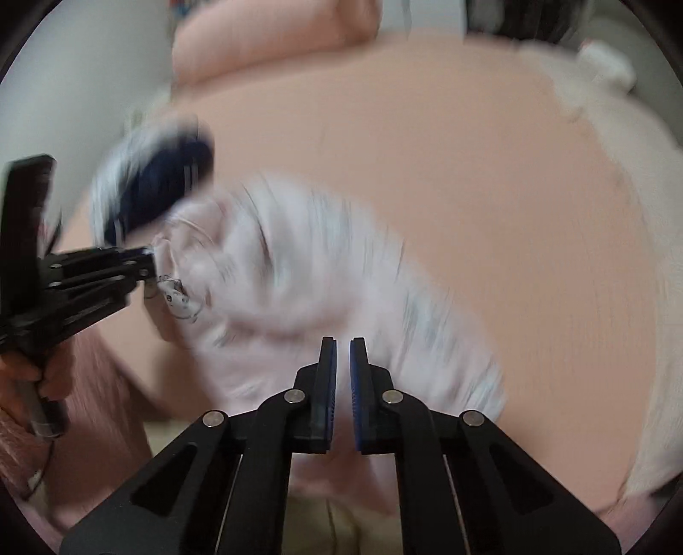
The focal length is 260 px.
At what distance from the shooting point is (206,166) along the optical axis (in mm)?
404

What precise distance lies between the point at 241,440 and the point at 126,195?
20.44 inches

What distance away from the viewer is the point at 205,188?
1.234 feet

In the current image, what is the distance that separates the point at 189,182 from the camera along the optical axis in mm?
377

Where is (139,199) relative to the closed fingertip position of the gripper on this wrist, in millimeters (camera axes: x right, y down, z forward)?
(-368, -187, 227)

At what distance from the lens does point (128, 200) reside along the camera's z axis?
0.353 metres

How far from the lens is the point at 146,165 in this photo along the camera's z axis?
362 mm

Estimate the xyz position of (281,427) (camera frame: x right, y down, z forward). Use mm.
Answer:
(-17, 41, 66)

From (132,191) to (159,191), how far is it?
2.76 inches

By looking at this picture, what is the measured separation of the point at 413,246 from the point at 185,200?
0.369 metres

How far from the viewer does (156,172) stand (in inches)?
14.30

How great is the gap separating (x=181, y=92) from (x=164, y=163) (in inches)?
32.28

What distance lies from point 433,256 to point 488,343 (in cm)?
9.5

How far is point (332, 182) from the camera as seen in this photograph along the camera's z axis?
1.027 ft

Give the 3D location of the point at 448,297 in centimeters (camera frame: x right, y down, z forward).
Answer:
(9.3, 1.3, 21.6)

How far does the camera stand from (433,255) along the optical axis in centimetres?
23.8

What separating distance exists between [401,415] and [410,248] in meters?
0.195

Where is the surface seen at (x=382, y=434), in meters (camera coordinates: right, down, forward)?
(0.012, 0.044, 0.067)

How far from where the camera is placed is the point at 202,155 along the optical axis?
41.2cm
